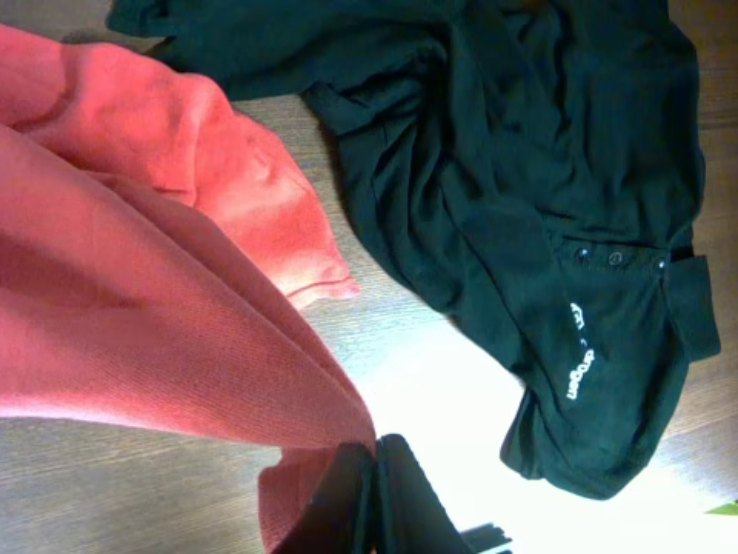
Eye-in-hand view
In this picture, how far from the camera is the point at column 188, row 96, in inches? Round it. Around 12 inches.
What depth does the camera see the point at column 494, row 453 at, in inches? Round it. I'd estimate 17 inches.
Tell me how far into the scene the point at column 563, row 39 sits, measured from the camera. Answer in inches. Round it. Roughly 16 inches from the viewpoint.
